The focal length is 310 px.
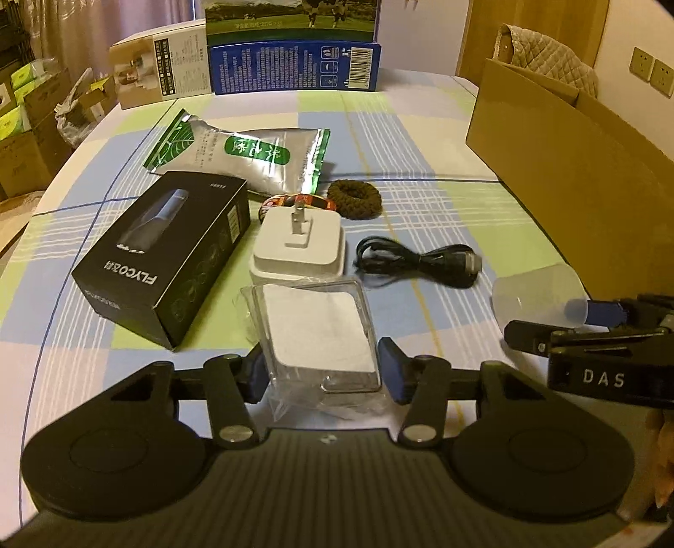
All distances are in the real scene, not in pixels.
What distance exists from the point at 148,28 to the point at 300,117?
4.398 feet

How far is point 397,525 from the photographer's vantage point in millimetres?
37

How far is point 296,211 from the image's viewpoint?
0.675 feet

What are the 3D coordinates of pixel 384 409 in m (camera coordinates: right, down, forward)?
(0.031, 0.078, 0.160)

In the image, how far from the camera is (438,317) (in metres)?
0.20

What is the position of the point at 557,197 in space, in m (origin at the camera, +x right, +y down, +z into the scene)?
(0.221, -0.068, 0.239)

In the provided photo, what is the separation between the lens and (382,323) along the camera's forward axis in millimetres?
198

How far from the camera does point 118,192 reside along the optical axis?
0.910 feet

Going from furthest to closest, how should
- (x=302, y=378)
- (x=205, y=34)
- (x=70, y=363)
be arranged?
(x=205, y=34) > (x=70, y=363) > (x=302, y=378)

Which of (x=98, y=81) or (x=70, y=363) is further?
(x=98, y=81)

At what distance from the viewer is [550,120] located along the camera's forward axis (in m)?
0.22

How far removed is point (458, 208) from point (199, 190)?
0.23 metres

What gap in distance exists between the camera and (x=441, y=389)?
7.9 centimetres

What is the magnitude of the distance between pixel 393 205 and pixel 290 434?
0.25 metres

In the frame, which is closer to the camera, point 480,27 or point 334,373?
point 334,373

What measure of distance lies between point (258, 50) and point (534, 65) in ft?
2.18

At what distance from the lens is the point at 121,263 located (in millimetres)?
161

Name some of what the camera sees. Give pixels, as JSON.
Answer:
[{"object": "clear plastic packet", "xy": [316, 332]}]
